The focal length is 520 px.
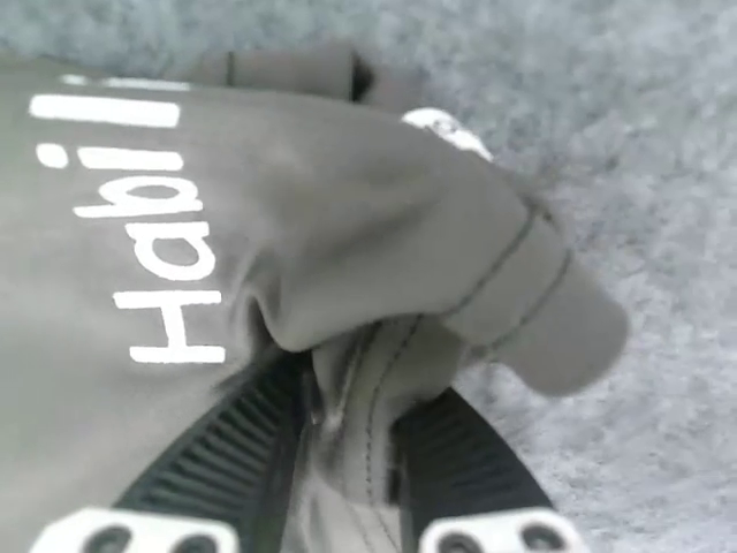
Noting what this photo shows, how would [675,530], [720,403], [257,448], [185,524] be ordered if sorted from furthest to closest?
1. [675,530]
2. [720,403]
3. [257,448]
4. [185,524]

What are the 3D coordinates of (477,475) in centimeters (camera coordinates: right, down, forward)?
(1.9, 3.4, 8.9)

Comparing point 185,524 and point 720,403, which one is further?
point 720,403

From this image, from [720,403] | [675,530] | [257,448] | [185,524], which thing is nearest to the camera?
[185,524]

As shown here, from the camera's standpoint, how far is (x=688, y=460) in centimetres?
14.9

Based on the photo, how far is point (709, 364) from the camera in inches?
5.01

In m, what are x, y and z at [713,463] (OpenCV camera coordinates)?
(0.099, 0.055, 0.148)

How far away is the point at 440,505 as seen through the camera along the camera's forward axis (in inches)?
3.26

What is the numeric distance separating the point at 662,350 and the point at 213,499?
10.6 centimetres

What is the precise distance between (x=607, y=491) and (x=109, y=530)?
14.5 cm

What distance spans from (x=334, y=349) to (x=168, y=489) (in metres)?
0.042

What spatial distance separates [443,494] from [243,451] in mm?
36

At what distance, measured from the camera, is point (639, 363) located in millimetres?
130

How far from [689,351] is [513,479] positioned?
2.67 inches

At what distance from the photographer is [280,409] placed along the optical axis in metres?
0.107

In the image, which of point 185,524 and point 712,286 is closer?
point 185,524

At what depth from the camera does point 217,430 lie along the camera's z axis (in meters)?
0.098

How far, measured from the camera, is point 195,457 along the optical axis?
0.091 metres

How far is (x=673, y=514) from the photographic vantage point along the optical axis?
0.168m

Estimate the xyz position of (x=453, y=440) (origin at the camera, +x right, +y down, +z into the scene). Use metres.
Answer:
(0.016, 0.031, 0.097)

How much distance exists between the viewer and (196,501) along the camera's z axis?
0.272 ft

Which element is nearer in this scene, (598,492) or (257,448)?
(257,448)
